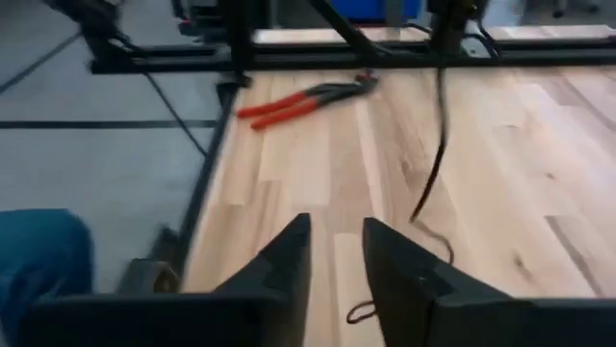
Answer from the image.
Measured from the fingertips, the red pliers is 36.6 centimeters away.
